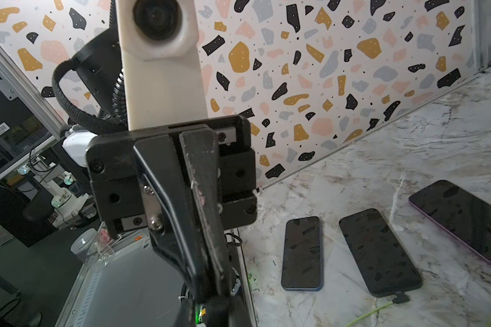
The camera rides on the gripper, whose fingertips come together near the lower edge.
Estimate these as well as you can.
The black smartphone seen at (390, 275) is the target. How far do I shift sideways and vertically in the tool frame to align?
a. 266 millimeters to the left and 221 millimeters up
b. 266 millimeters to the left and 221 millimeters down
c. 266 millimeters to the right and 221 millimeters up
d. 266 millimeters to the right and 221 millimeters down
d.
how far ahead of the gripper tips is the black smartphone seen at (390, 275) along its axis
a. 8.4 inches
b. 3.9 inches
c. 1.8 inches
a.
